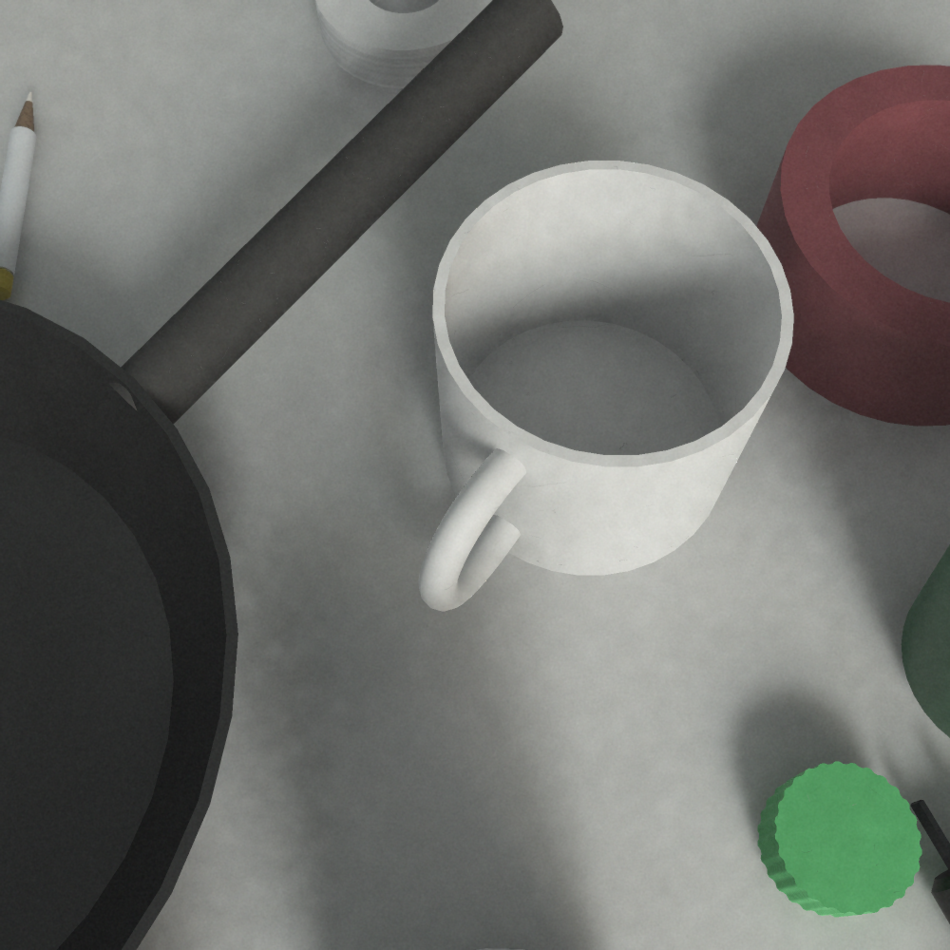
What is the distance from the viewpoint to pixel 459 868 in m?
0.292

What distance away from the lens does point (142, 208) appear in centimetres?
38.2

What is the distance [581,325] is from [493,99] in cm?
7.7

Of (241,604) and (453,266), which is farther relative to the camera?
(241,604)

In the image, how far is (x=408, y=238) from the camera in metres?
0.376

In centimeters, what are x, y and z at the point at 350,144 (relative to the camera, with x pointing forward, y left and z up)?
(31.7, 3.7, 9.7)

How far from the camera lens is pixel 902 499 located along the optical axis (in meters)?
0.335

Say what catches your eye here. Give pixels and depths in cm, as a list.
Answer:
- cap (840, 841): 27.6 cm

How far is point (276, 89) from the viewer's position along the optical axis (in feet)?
1.326

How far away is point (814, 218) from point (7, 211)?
0.268 metres

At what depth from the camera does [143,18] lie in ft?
1.375

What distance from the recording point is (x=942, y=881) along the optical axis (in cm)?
27.7

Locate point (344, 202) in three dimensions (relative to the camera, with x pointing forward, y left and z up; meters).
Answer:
(0.312, 0.038, 0.079)

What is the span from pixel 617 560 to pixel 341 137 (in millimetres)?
192

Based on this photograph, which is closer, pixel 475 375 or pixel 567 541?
pixel 567 541

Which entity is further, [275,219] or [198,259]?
[198,259]

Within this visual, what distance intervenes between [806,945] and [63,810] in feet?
0.666

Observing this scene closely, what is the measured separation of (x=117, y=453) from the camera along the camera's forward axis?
1.044 feet
